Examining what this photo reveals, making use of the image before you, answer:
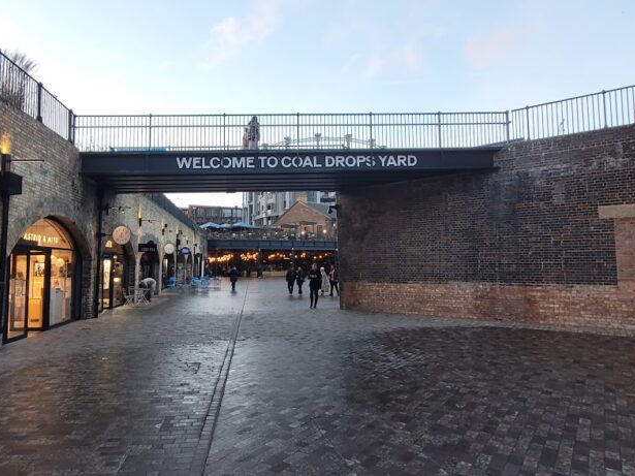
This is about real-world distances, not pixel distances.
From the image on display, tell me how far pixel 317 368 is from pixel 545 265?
24.9ft

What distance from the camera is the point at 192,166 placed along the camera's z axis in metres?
11.8

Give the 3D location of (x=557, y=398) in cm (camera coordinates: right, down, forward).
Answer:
(278, 189, 593)

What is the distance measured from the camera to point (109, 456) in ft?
12.6

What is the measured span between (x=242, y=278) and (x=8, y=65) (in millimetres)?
39087

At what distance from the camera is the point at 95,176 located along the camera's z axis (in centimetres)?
1203

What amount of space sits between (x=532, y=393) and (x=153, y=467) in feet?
15.1

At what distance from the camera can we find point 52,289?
10868 millimetres

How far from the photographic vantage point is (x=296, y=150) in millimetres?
12152

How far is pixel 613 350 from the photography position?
902 centimetres

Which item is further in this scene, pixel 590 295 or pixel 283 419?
pixel 590 295

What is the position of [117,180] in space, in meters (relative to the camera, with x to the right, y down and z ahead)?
(-5.81, -1.67, 12.87)

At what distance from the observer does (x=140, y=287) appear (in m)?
18.8

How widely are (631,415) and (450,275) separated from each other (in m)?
8.25

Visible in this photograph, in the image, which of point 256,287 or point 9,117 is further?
point 256,287

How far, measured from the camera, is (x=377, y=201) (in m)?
15.1

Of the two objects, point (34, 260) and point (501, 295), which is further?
point (501, 295)

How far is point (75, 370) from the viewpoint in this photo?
6.68 meters

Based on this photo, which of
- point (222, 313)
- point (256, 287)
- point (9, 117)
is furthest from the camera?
point (256, 287)

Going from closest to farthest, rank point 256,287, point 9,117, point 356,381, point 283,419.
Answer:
point 283,419 < point 356,381 < point 9,117 < point 256,287

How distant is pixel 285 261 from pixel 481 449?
5805 centimetres

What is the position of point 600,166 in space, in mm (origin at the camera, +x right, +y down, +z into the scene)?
(6453, -1653, 11774)

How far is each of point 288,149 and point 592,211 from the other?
7322mm
